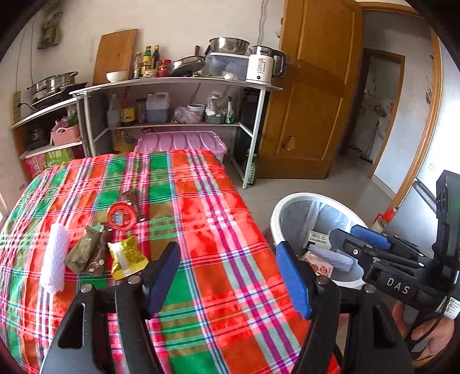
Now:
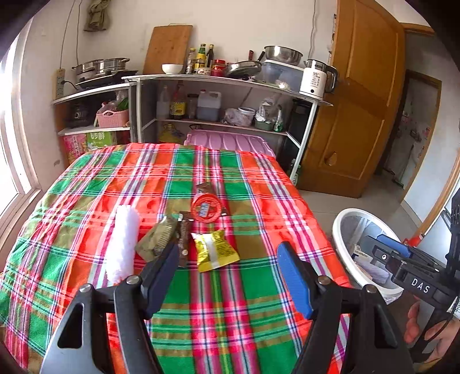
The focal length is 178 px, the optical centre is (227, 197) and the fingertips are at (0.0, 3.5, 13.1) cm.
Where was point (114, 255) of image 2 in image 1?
[45, 271]
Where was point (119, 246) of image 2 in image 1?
[49, 262]
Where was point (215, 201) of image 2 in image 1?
[127, 209]
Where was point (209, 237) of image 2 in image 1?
[118, 246]
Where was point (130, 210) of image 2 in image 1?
[59, 227]
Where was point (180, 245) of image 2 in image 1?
[98, 256]
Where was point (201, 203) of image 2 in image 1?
[114, 212]
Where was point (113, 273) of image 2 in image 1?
[47, 286]
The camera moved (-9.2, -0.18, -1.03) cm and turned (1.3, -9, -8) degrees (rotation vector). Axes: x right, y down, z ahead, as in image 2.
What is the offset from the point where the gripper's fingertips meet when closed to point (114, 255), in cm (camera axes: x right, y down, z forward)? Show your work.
In image 1: (45, 271)
Lens distortion: too large to triangulate
Depth ≈ 15.7 cm
Right of the camera ≈ -12.3 cm
Down from the camera ≈ 6.3 cm
Offset = (right, down, depth) - fingertips = (-12.3, 6.3, 15.7) - (0.0, 3.5, 13.1) = (-12.3, 2.8, 2.6) cm
Between the fingers? no
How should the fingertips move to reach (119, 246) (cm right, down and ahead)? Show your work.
In image 1: (49, 262)
Lens distortion: too large to triangulate
Depth ≈ 16.6 cm
Right of the camera ≈ -12.0 cm
Down from the camera ≈ 5.4 cm
Offset = (right, down, depth) - fingertips = (-12.0, 5.4, 16.6) - (0.0, 3.5, 13.1) = (-12.0, 1.9, 3.5) cm
Between the fingers? no
